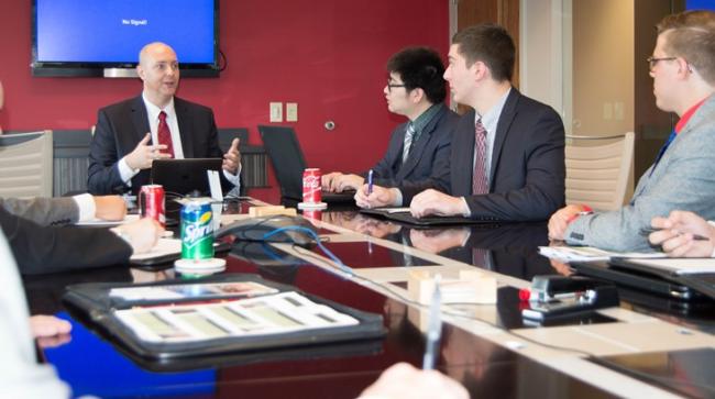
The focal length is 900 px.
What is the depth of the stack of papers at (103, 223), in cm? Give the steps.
Edge pixels: (76, 225), (139, 217)
Real span across the view ≈ 17.9 cm
Apparent span = √((139 − 76)² + (225 − 217)²) = 64 px
Distance from the camera = focal length × real span ÷ apparent span = 900 × 17.9 ÷ 64 = 251.7 cm
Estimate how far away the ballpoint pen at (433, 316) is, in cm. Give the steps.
Edge pixels: (440, 275), (429, 370)
Real span across the view ≈ 6.5 cm
Apparent span = √((440 − 429)² + (370 − 275)²) = 96 px
Distance from the camera = focal length × real span ÷ apparent span = 900 × 6.5 ÷ 96 = 60.9 cm
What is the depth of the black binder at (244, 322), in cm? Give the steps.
Edge pixels: (106, 334), (382, 316)
Real span across the view ≈ 33.6 cm
Apparent span = √((382 − 106)² + (334 − 316)²) = 277 px
Distance from the camera = focal length × real span ÷ apparent span = 900 × 33.6 ÷ 277 = 109.2 cm
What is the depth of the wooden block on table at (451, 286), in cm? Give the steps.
Edge pixels: (407, 286), (497, 286)
Real span across the view ≈ 13.8 cm
Apparent span = 497 − 407 = 90 px
Distance from the camera = focal length × real span ÷ apparent span = 900 × 13.8 ÷ 90 = 138.0 cm
